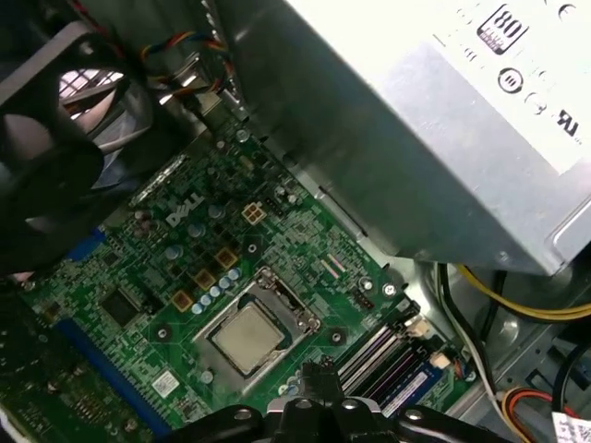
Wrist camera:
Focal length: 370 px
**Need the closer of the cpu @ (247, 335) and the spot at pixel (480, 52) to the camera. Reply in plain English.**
The spot at pixel (480, 52), it seems.

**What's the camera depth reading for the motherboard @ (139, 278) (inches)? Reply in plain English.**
8.9 inches from the camera.

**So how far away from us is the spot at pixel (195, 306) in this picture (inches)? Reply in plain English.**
The spot at pixel (195, 306) sits about 8.5 inches away.

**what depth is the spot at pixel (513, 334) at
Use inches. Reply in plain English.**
About 9.4 inches.

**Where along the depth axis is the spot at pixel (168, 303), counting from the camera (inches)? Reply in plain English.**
Around 8.9 inches.

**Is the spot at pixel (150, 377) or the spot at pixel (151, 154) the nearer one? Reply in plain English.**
Going with the spot at pixel (151, 154).

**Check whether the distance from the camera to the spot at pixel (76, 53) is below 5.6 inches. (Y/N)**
Y

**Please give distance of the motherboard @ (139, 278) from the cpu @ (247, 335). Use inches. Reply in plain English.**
approx 3.0 inches

